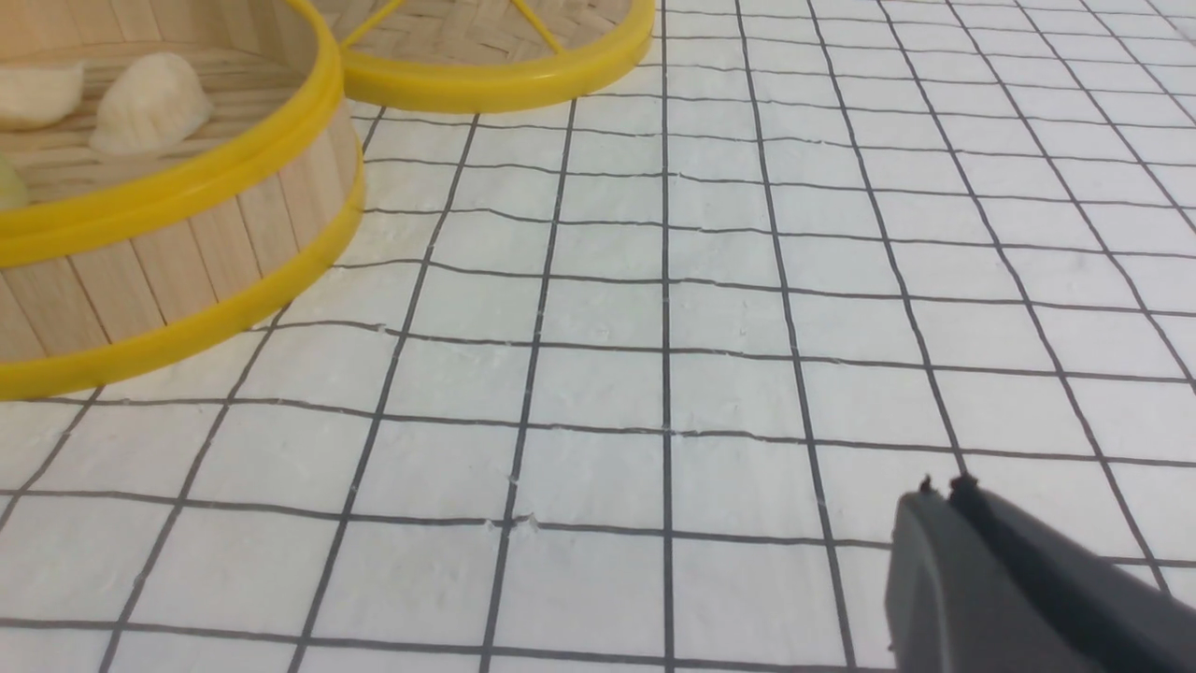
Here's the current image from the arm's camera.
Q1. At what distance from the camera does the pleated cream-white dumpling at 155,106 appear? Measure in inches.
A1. around 13.5 in

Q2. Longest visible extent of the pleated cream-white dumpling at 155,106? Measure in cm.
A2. around 4.7 cm

